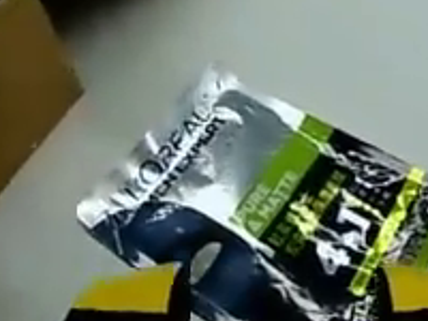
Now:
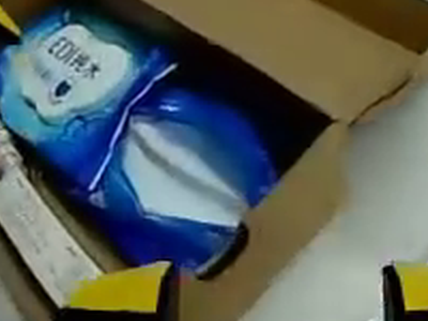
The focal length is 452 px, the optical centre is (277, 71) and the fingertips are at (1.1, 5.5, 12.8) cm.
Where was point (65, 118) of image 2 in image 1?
out of view
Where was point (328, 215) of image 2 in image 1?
[73, 99]
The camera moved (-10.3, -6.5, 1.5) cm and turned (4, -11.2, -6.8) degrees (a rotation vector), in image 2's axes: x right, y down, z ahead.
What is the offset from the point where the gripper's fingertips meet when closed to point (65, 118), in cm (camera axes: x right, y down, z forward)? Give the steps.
In image 1: out of view, so can't triangulate
Depth by eye ≈ 27.3 cm
Right of the camera ≈ -14.0 cm
Down from the camera ≈ 3.1 cm
Offset = (right, down, depth) − fingertips = (-14.0, 3.1, 27.3) − (1.1, 5.5, 12.8) = (-15.1, -2.4, 14.5) cm
Is that point where the fingertips would close? no
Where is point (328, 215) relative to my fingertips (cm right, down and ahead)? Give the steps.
In image 1: (73, 99)
Lens distortion: too large to triangulate
Depth by eye ≈ 24.4 cm
Right of the camera ≈ 2.9 cm
Down from the camera ≈ 8.1 cm
Offset = (right, down, depth) − fingertips = (2.9, 8.1, 24.4) − (1.1, 5.5, 12.8) = (1.8, 2.6, 11.6) cm
Is that point where the fingertips would close? no
